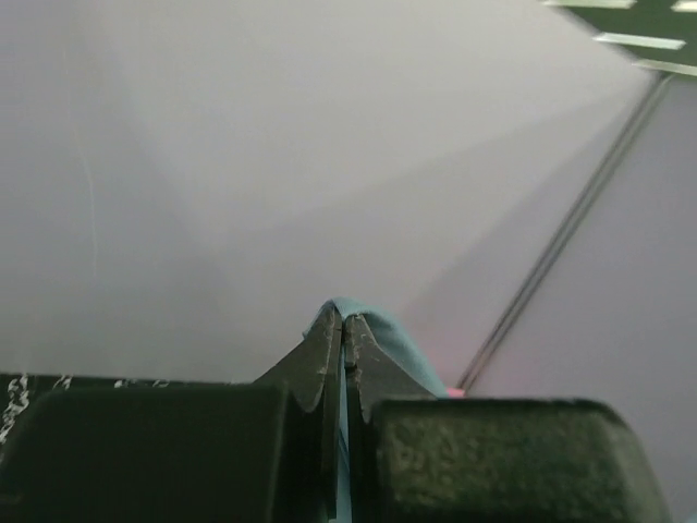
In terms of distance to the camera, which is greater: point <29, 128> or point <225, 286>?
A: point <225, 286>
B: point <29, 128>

A: point <225, 286>

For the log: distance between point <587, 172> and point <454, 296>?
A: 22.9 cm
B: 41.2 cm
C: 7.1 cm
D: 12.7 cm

B: 41.2 cm

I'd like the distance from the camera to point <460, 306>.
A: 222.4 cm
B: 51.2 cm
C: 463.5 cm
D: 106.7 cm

D: 106.7 cm

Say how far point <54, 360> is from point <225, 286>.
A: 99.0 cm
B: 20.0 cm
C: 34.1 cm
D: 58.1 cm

C: 34.1 cm

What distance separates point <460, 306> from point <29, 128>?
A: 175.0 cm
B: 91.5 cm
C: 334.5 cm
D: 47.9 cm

B: 91.5 cm

